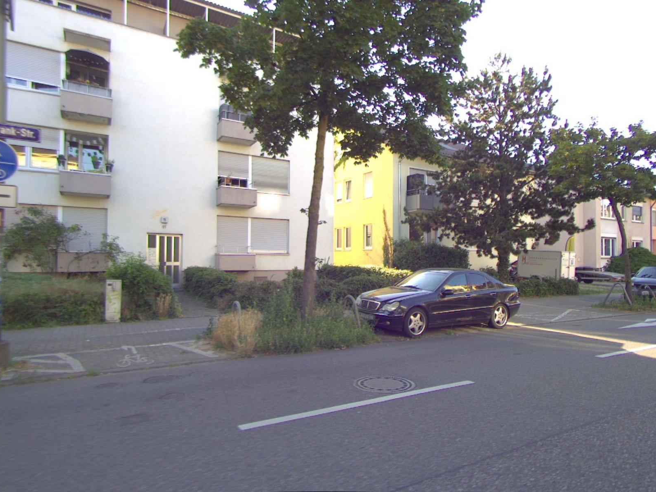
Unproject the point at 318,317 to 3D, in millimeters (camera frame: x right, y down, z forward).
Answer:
(-175, 1361, 7979)

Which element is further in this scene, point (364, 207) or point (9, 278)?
point (364, 207)

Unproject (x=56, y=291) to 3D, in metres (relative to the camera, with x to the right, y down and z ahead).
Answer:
(-6.22, 1.00, 9.22)

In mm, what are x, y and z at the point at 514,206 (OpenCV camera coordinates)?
(8618, -1762, 18671)

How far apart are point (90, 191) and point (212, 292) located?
6965 millimetres

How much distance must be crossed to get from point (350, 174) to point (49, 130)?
54.9 ft

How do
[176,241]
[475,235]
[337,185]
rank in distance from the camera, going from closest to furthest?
1. [176,241]
2. [475,235]
3. [337,185]

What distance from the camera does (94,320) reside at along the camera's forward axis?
9.22 metres

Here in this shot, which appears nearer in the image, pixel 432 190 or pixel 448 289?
pixel 448 289

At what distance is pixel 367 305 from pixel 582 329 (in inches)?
195

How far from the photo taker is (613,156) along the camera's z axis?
15.3 m

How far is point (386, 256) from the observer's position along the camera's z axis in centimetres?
2350

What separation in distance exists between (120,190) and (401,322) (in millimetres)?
13025

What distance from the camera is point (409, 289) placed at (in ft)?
29.3

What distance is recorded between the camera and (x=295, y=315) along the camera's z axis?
26.0 feet

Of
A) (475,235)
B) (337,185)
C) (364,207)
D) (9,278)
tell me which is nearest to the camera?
(9,278)

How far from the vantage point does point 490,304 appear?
9789mm

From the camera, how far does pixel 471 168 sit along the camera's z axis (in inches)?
872

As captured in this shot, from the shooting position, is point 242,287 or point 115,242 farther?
point 115,242

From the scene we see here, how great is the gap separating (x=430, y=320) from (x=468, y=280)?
1.54m

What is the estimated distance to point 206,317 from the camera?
9.95 metres

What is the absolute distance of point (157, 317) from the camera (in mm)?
9642

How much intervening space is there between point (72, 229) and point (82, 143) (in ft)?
18.9
